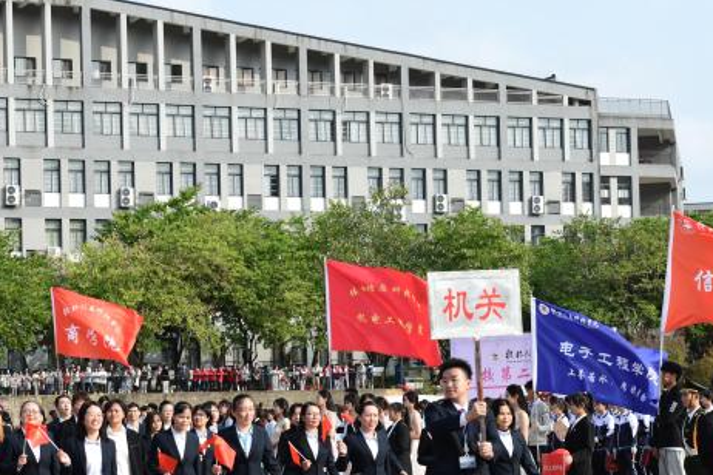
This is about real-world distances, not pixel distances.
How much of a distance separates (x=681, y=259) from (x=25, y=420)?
26.5 feet

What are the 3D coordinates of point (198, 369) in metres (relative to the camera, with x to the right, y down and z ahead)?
(-7.06, 5.89, 73.98)

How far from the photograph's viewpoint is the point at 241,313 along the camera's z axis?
73872mm

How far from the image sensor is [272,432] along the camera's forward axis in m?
24.0

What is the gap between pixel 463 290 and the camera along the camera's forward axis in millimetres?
20359

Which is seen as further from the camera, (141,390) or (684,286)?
(141,390)

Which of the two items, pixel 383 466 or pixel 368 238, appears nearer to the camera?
pixel 383 466

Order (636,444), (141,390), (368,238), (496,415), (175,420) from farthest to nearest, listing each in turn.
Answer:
(368,238) > (141,390) > (636,444) > (175,420) > (496,415)

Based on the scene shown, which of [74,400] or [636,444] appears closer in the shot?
[74,400]

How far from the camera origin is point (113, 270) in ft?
230

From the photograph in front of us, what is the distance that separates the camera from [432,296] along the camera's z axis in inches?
810

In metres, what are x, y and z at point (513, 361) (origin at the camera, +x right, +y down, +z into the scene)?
(2.23, 1.78, 23.93)

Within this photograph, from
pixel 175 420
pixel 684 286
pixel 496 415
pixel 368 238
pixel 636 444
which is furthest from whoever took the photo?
pixel 368 238

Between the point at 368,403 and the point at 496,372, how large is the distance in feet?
24.6

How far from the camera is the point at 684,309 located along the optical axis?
1875cm

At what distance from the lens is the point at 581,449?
19009 millimetres

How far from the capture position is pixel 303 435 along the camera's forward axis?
52.0 feet

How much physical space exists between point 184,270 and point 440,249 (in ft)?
46.2

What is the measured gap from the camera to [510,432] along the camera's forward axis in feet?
41.6

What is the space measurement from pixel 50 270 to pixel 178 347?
9525 millimetres

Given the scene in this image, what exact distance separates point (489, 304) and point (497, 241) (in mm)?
59994

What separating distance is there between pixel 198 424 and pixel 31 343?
201 feet

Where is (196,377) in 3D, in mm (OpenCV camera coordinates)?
(-6577, 5755, 68247)
